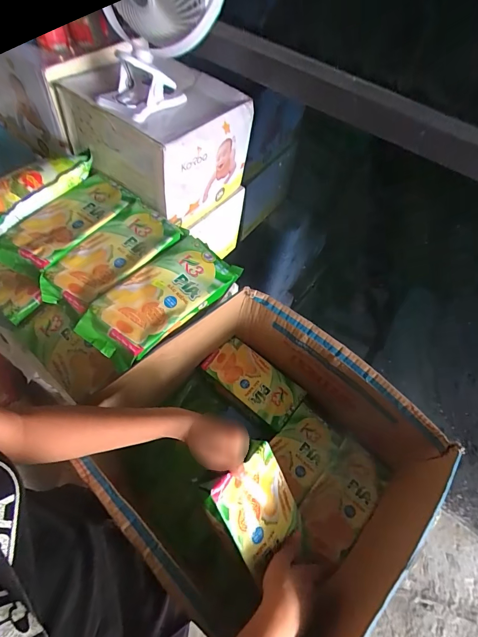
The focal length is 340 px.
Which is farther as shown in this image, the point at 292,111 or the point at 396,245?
the point at 396,245

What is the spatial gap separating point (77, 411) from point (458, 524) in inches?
56.46

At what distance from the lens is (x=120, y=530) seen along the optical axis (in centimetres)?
41.5

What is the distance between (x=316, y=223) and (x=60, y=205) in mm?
653

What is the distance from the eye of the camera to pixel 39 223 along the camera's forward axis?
0.558 m

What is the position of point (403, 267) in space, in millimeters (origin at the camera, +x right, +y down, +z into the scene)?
(560, -174, 1154)

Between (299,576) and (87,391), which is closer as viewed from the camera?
(299,576)

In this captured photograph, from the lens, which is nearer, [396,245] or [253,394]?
[253,394]

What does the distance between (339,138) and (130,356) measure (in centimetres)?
52.5

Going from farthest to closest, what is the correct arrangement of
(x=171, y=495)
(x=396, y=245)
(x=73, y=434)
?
(x=396, y=245) → (x=171, y=495) → (x=73, y=434)

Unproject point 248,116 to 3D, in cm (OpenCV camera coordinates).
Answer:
(1.6, -35.6, 59.7)

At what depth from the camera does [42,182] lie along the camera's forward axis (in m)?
0.573

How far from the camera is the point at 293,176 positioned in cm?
81.2

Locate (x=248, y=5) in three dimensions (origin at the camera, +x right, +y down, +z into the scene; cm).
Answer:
(1.2, -40.3, 43.6)

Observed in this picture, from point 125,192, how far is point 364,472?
0.669 m

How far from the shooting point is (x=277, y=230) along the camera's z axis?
1053 millimetres

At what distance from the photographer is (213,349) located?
0.725 m

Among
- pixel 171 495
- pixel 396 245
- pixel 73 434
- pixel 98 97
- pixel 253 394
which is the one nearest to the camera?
pixel 73 434

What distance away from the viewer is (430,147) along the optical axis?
47.1cm

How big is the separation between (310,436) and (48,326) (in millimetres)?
515

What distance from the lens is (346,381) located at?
23.78 inches

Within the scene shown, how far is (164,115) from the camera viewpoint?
553 millimetres

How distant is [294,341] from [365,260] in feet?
2.180
